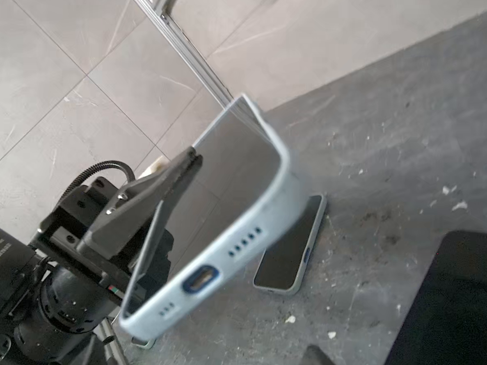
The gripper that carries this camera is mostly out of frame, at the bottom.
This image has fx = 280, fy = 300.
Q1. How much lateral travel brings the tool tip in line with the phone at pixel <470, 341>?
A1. Right by 0.192 meters.

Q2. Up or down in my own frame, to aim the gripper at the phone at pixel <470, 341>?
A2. Down.

